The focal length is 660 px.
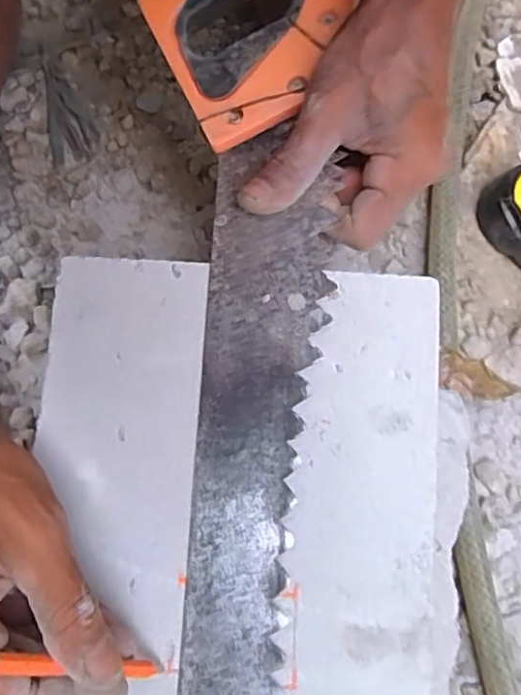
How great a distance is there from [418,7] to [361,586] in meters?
0.28

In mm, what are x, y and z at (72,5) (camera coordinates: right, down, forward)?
(-172, -310, 562)

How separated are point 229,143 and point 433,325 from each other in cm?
14.4

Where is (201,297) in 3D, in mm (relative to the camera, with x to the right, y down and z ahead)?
(-33, -28, 346)

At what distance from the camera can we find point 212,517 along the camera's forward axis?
0.33 metres

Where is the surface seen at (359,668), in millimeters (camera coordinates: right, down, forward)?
(43, 147, 320)

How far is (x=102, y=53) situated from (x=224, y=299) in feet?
1.10

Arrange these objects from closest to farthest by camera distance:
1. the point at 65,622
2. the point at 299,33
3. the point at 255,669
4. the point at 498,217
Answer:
the point at 65,622 → the point at 255,669 → the point at 299,33 → the point at 498,217

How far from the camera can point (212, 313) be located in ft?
1.13

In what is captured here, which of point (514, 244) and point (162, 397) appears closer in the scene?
point (162, 397)

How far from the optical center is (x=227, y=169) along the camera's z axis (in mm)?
355

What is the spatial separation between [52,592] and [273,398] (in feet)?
0.44

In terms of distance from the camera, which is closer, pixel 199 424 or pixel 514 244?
pixel 199 424

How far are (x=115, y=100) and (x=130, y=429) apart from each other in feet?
1.09

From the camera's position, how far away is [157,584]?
32.3cm

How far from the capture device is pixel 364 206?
1.096 ft

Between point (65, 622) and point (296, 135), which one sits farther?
point (296, 135)

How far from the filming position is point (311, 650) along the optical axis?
0.32 m

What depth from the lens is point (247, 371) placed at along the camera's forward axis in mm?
335

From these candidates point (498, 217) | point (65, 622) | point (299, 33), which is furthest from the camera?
point (498, 217)

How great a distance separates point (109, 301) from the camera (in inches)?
13.62

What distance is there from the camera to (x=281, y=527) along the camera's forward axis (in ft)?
1.06

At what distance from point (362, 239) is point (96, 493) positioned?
186mm
